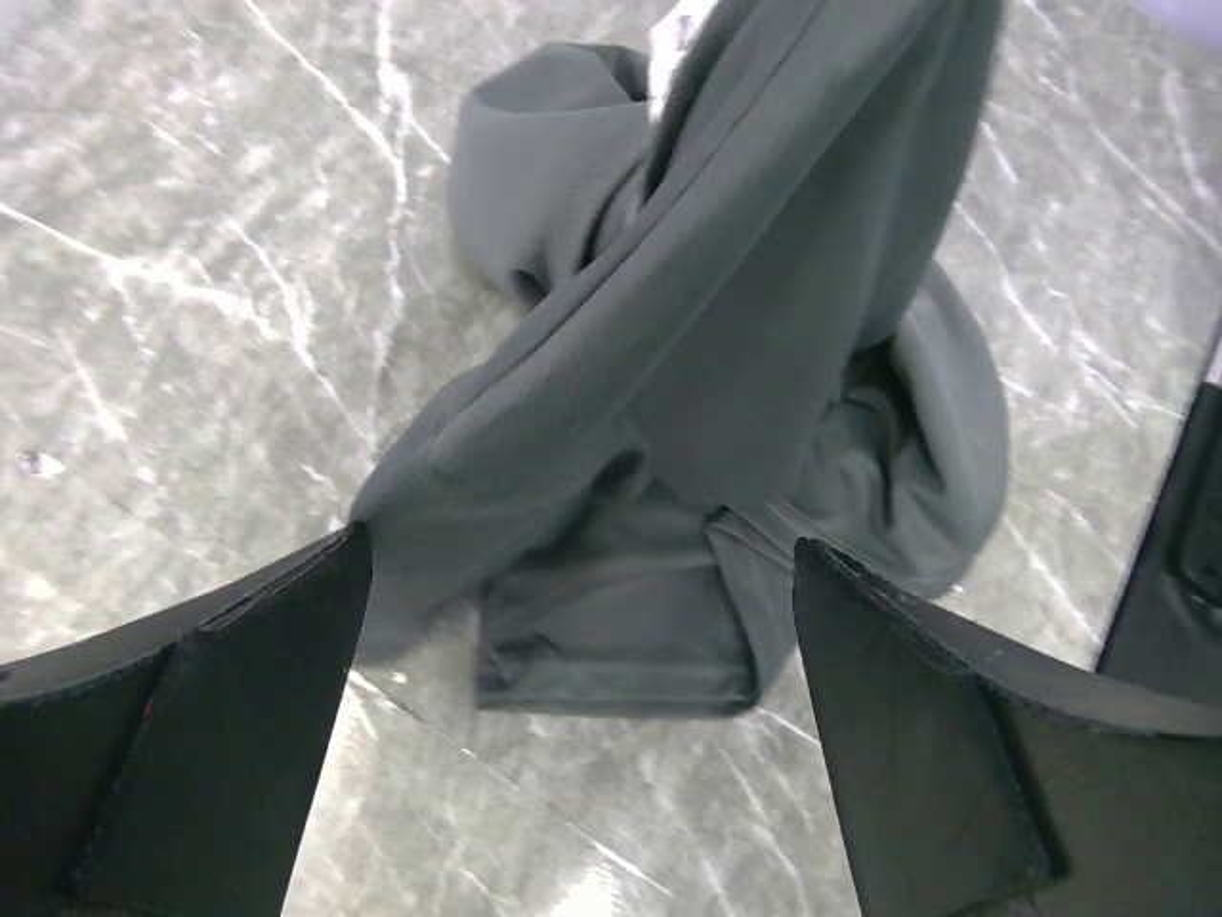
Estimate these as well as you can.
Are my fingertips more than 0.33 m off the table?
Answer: No
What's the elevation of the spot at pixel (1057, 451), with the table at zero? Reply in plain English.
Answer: It's 0.000 m up.
